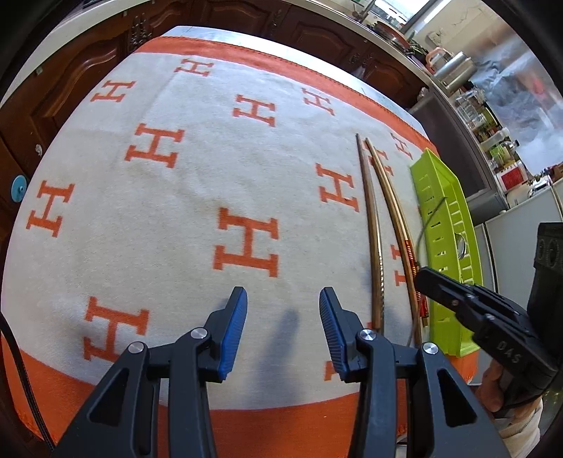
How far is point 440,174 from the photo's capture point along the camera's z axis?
0.971 ft

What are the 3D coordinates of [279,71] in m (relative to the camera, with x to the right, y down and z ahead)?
(0.000, -0.250, 0.253)

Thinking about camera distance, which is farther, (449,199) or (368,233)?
(449,199)

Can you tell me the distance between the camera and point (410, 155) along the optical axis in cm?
31.8

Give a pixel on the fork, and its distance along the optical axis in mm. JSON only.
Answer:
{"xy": [423, 230], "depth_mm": 250}

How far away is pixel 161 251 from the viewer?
12.7 cm

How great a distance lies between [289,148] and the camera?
0.651ft

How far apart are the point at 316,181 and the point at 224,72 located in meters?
0.192

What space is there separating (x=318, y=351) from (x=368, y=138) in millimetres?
269

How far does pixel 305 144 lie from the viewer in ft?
0.687

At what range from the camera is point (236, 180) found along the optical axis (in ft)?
0.541

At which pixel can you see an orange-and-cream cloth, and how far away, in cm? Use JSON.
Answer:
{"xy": [197, 197], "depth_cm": 14.8}

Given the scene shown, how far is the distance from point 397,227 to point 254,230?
16.4 cm

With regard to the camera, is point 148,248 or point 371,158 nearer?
point 148,248

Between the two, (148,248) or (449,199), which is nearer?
(148,248)

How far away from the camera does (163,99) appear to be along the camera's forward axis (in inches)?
6.44

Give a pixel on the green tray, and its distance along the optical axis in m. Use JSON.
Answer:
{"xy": [436, 197], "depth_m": 0.234}

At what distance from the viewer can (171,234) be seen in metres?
0.133

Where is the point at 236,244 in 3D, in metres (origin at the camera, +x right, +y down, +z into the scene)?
(-0.030, 0.004, 0.148)
